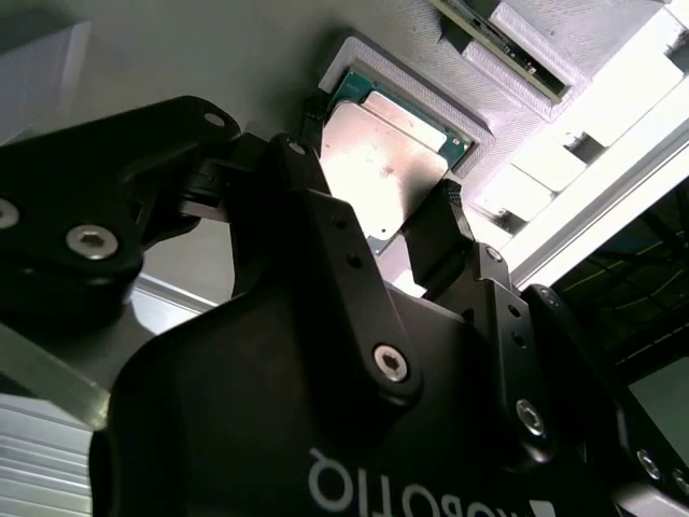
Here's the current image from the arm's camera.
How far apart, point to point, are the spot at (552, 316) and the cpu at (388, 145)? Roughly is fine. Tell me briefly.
Roughly 71 mm.
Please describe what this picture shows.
A black robotic gripper with bolted linkages is positioned around a green-edged electronic component with a flat metal cover, which sits by a light-coloured holder on a pale surface.
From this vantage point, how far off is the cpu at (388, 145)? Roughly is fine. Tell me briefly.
Around 138 mm.
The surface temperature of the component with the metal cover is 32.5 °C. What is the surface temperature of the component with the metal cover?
32.5 °C
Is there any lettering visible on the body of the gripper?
Yes, there is white lettering on the gripper's body.
